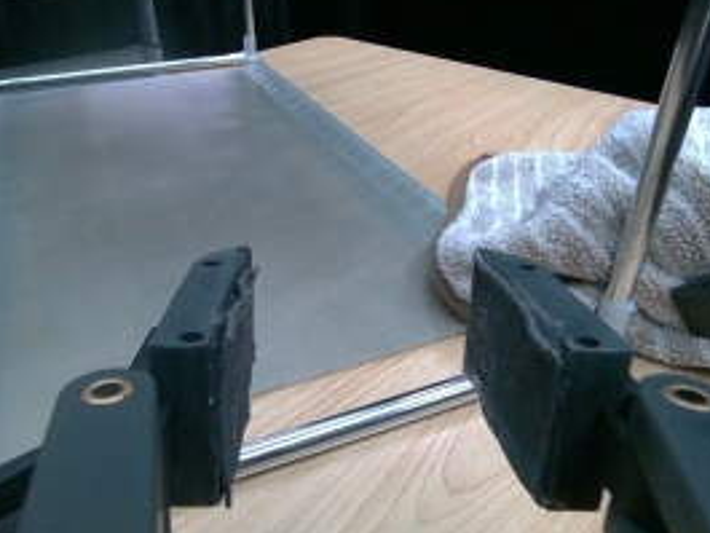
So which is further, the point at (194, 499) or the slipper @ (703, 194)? the slipper @ (703, 194)
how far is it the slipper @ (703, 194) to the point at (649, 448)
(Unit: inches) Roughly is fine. 7 inches
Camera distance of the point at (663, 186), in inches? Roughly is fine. 7 inches
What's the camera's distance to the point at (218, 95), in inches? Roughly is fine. 20 inches
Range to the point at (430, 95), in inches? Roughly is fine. 20 inches
